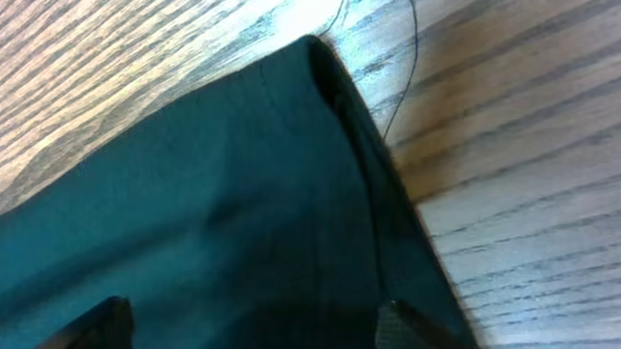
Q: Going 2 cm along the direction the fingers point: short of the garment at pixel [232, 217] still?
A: yes
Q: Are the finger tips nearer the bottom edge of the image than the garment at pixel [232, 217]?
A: yes
